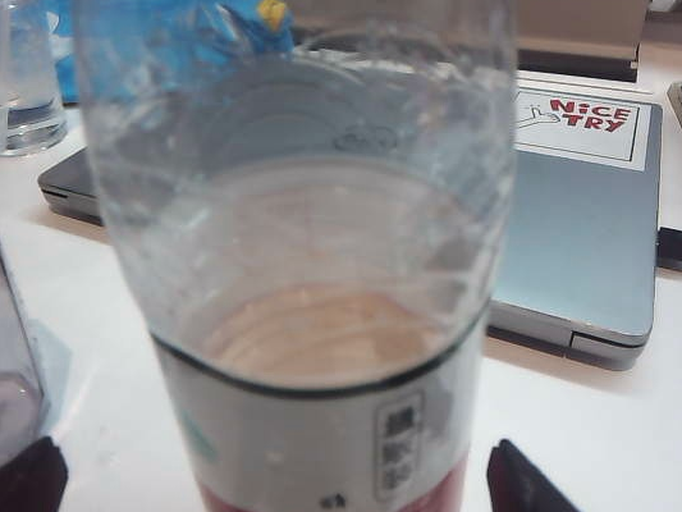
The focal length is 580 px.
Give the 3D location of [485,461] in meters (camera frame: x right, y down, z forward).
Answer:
(0.051, 0.072, 0.210)

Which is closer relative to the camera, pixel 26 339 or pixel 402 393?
pixel 402 393

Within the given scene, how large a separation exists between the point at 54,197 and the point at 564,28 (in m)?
0.45

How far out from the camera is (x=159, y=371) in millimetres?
246

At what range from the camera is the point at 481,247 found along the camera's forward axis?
0.27 m

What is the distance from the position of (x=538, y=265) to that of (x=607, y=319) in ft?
0.12

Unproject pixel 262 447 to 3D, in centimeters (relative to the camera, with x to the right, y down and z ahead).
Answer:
(-1.2, 2.9, 9.1)

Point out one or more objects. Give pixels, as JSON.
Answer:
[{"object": "bottle", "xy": [301, 184]}]

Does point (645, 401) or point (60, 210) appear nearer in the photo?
point (645, 401)

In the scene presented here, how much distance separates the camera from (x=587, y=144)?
13.44 inches

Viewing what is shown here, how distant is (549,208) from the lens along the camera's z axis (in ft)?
0.96

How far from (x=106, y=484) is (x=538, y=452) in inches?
6.00

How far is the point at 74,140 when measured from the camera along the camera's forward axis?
416 mm

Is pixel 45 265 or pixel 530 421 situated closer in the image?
pixel 530 421

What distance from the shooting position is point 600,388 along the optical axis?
23.2cm

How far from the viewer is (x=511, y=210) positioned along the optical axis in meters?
0.29

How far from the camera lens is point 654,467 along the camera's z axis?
205 mm

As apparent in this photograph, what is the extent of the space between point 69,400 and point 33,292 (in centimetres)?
7.8
